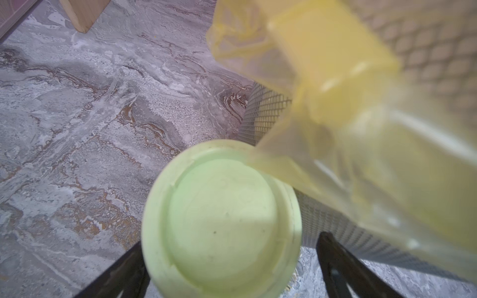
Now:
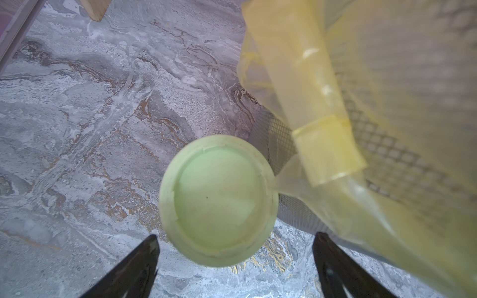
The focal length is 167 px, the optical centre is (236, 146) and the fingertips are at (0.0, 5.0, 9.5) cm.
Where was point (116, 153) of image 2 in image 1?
[91, 160]
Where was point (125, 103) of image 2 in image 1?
[107, 108]
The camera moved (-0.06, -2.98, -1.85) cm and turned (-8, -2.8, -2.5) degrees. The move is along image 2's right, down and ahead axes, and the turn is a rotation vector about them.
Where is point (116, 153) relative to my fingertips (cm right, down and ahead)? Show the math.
Match in image 1: (91, 160)
Lens distortion: small
With the camera's turn undone = (91, 160) rotated by (8, 2.8, 2.5) degrees = (105, 131)
Shift in y = 131 − 153 = -22 px
Pixels from centre = 131 − 146 = -15 px
Depth = (focal length × move down − pixels from centre × move ahead) / shift = (167 × (-2.98) − (-15) × (-1.85)) / (-22) = (-497.66 − 27.75) / (-22) = -525.41 / (-22) = 23.9 cm
Right of the camera = (x − centre x) × depth / focal length = (116 − 236) × 23.9 / 167 = -17.2 cm
Down from the camera = (y − centre y) × depth / focal length = (153 − 146) × 23.9 / 167 = 1.0 cm
Offset = (right, down, depth) − fingertips = (-17.2, 1.0, 23.9) − (0.0, 5.0, 9.5) = (-17.2, -4.0, 14.4) cm
Would closing now pinch that exact spot? no
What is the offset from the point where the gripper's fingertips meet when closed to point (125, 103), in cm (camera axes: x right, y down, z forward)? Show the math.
Match in image 1: (107, 108)
Lens distortion: small
With the camera's turn undone = (107, 108) rotated by (8, 2.8, 2.5) degrees = (117, 79)
Shift in y = 79 − 103 = -24 px
Pixels from centre = 79 − 146 = -67 px
Depth = (focal length × move down − pixels from centre × move ahead) / shift = (167 × (-2.98) − (-67) × (-1.85)) / (-24) = (-497.66 − 123.95) / (-24) = -621.61 / (-24) = 25.9 cm
Right of the camera ≈ -17.2 cm
Down from the camera ≈ -6.2 cm
Offset = (right, down, depth) − fingertips = (-17.2, -6.2, 25.9) − (0.0, 5.0, 9.5) = (-17.2, -11.2, 16.4) cm
Would closing now pinch that exact spot? no
